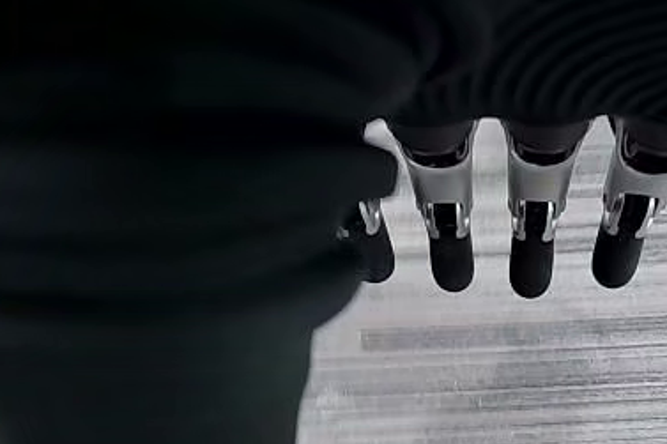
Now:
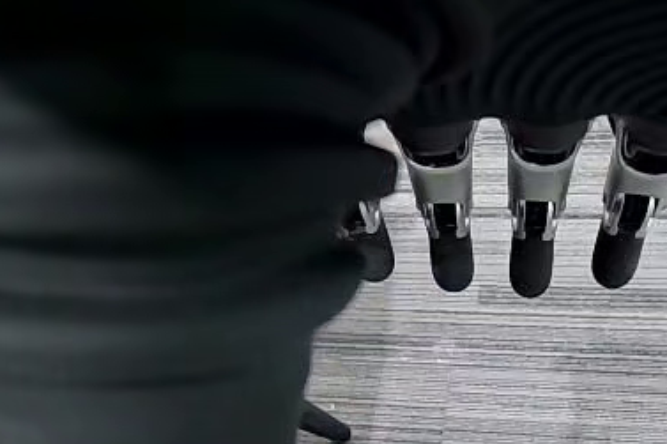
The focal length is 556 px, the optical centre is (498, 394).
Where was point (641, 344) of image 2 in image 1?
[528, 377]
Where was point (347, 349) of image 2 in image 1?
hidden
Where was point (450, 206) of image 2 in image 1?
on the gripper
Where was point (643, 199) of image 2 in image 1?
on the gripper
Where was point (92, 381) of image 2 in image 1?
on the gripper
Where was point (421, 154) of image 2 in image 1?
on the gripper
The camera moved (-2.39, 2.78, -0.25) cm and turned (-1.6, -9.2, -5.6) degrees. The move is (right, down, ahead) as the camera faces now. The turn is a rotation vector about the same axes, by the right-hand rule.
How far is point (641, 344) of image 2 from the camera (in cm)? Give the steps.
Match in image 1: (528, 377)
Lens distortion: small
Without the rotation = (528, 377) rotated by (1.6, 9.2, 5.6) degrees = (621, 368)
Disparity in y = 368 - 344 = 24 px
Pixels from centre = 368 - 394 = -26 px
Depth = (focal length * move down - pixels from centre * move ahead) / disparity = (556 * 2.78 - (-26) * (-0.25)) / 24 = (1545.68 - 6.5) / 24 = 1539.18 / 24 = 64.1 cm
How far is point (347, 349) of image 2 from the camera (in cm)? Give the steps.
Match in image 1: hidden, so can't triangulate
Estimated depth ~ 68.1 cm
